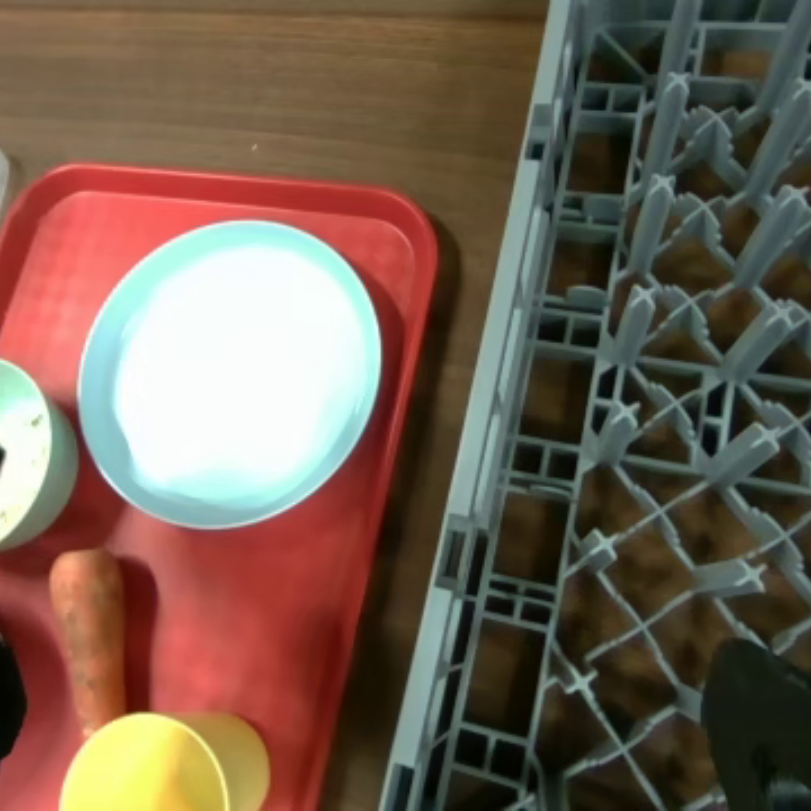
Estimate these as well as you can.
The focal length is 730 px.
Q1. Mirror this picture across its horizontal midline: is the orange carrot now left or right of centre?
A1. left

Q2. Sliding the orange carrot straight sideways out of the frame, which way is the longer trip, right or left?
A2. right

